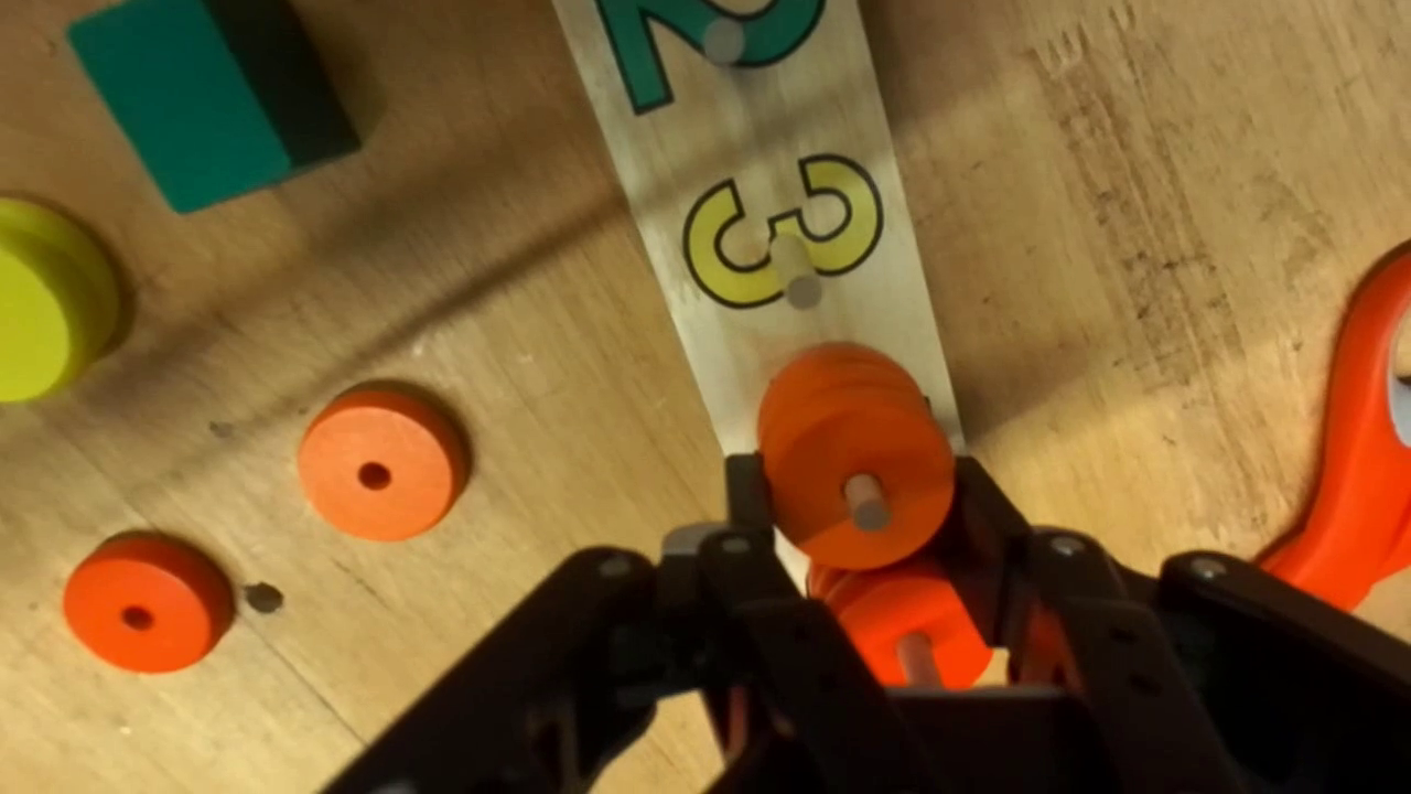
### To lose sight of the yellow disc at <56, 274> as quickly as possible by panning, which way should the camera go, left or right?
right

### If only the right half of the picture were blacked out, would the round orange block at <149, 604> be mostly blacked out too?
no

